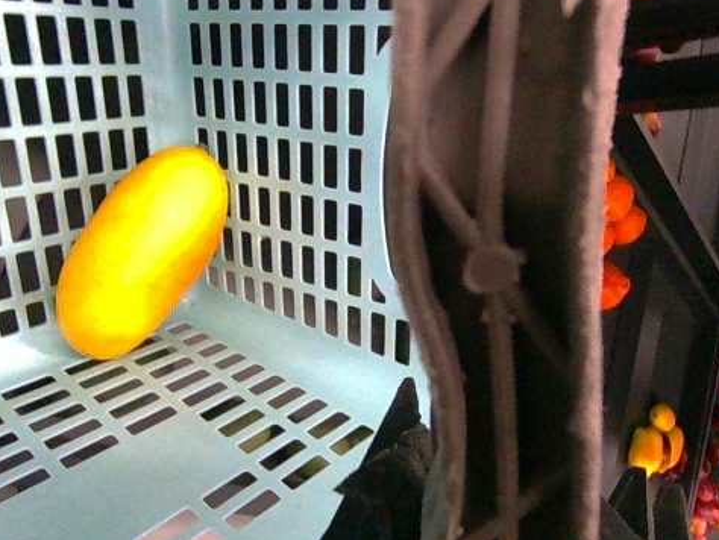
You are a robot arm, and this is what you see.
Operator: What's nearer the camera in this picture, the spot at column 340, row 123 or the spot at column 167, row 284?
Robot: The spot at column 340, row 123
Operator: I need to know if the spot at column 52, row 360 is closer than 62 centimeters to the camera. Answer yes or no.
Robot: Yes
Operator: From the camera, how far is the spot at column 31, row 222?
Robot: 30.1 centimeters
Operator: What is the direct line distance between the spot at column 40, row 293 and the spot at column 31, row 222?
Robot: 3.7 centimeters
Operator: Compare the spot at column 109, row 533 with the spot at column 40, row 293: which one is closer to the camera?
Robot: The spot at column 109, row 533
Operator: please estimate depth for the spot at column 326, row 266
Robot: 31.5 centimeters
